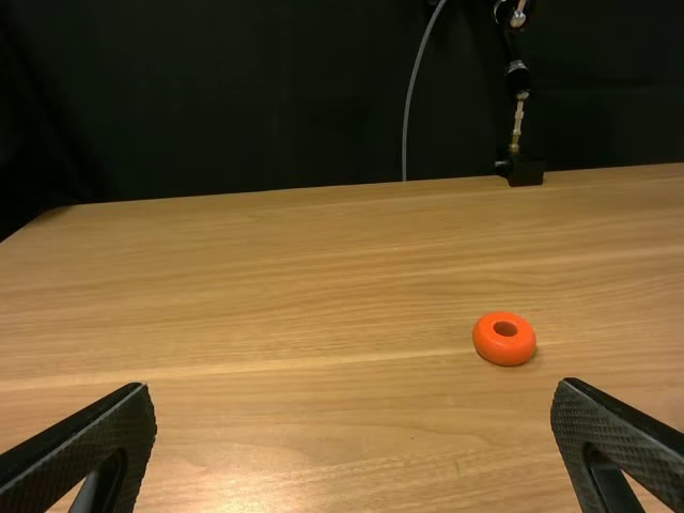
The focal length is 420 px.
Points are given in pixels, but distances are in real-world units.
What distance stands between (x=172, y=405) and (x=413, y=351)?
0.567 ft

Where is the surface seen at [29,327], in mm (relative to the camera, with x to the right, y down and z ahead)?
(-276, 64, 362)

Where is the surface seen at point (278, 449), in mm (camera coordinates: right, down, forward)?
(-40, 116, 247)

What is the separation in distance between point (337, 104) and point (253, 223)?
0.844 ft

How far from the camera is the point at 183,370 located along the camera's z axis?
0.31m

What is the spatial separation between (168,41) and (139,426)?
2.133 ft

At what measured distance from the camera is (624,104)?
678 mm

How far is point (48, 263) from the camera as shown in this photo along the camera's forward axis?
1.504 ft

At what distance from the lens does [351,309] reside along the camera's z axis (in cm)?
36.0

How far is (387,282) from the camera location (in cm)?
39.3

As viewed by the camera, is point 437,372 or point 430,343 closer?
point 437,372

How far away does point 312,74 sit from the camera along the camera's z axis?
2.051 ft

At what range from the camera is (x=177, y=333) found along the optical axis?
0.34 metres

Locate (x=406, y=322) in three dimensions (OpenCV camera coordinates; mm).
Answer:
(50, 55, 342)

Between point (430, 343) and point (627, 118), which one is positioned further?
point (627, 118)

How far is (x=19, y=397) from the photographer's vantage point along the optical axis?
0.29 metres

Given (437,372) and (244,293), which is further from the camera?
(244,293)

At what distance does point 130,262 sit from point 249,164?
0.961 ft

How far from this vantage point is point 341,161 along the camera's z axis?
695 millimetres

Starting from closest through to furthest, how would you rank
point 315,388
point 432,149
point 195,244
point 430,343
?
point 315,388 → point 430,343 → point 195,244 → point 432,149

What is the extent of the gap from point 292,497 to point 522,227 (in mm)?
374

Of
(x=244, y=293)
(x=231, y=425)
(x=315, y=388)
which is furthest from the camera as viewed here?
(x=244, y=293)

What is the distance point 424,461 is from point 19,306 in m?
0.39
